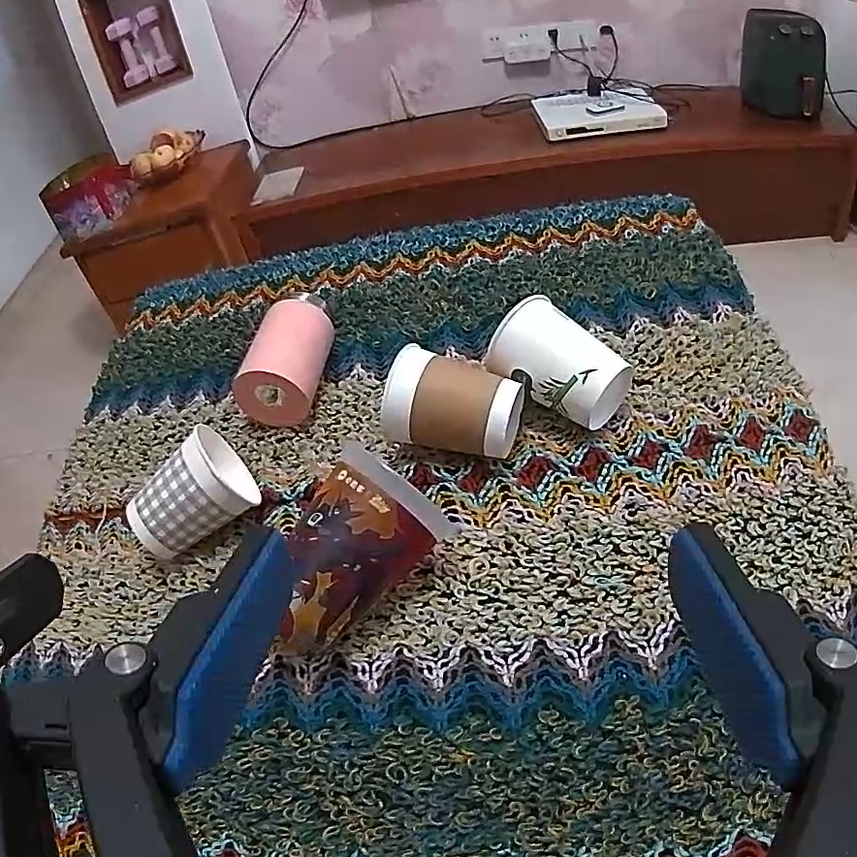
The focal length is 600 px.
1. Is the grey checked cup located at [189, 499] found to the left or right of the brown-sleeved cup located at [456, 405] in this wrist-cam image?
left
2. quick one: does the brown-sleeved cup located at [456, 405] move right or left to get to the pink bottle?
left
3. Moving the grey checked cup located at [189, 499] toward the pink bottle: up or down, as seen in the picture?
up
